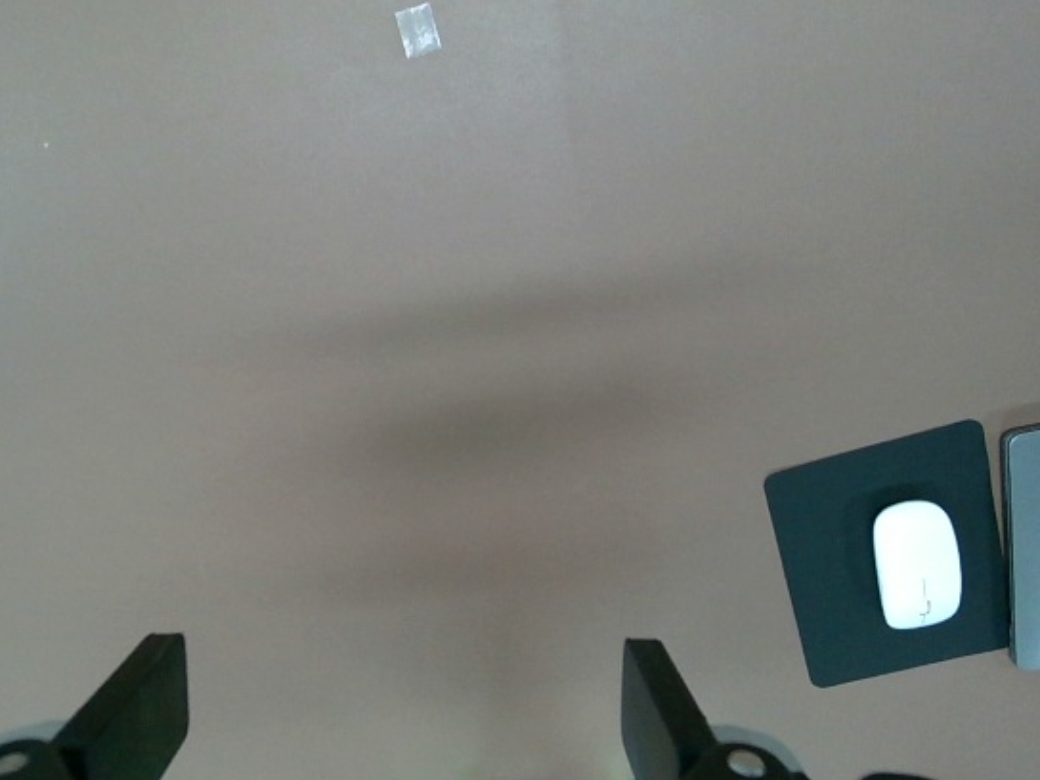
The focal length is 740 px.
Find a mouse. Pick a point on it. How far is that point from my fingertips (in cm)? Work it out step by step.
Where the fingertips would meet: pixel (406, 653), depth ≈ 16.4 cm
Mouse: pixel (914, 566), depth ≈ 56.7 cm
Ahead = object depth - fingertip depth = 56.7 - 16.4 = 40.3 cm
Right of the fingertips ≈ 36.7 cm
Down from the fingertips ≈ 8.7 cm
Distance = sqrt(ahead^2 + right^2 + down^2) = sqrt(40.3^2 + 36.7^2 + 8.7^2) = 55.2 cm
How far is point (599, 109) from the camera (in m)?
0.50
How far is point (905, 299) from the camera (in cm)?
52.3
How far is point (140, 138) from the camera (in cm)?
52.5
